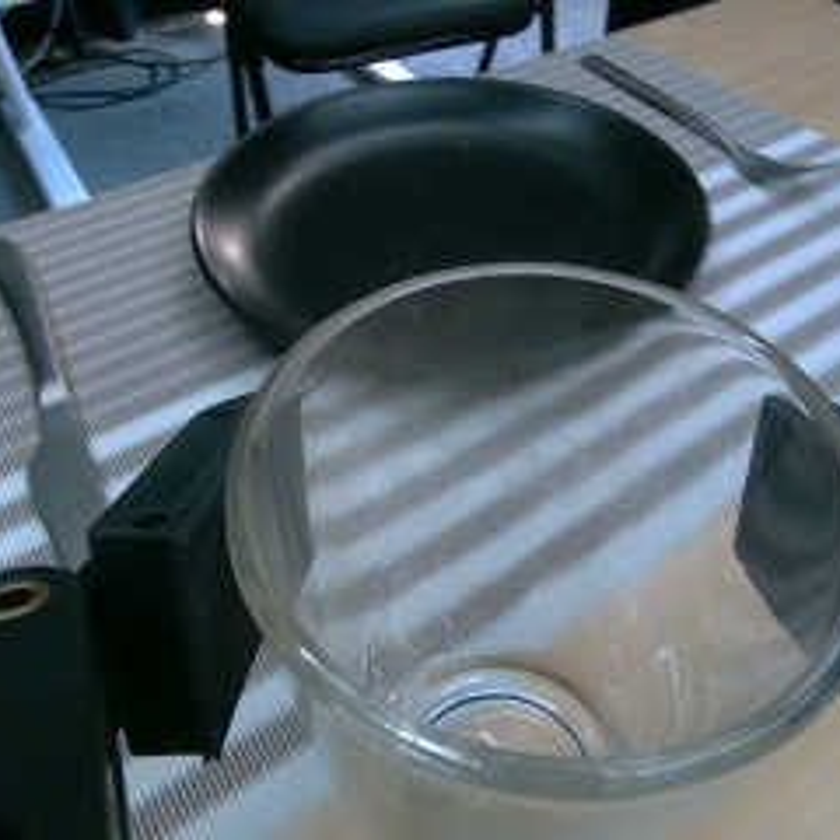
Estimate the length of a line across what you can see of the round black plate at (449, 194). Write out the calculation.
Physical size: about 21.1 cm
Edge pixels: (190, 237), (685, 162)
Apparent size = sqrt((685 - 190)^2 + (237 - 162)^2) = 501 px
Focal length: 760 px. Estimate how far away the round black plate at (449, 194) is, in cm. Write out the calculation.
Distance from the camera = focal length * physical size / apparent size = 760 * 21.1 / 501 = 32.0 cm
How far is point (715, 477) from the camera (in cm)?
10.3
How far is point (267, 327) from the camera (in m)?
0.272
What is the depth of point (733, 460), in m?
0.098
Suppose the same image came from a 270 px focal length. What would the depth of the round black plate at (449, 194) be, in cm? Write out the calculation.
Distance from the camera = focal length * physical size / apparent size = 270 * 21.1 / 501 = 11.4 cm
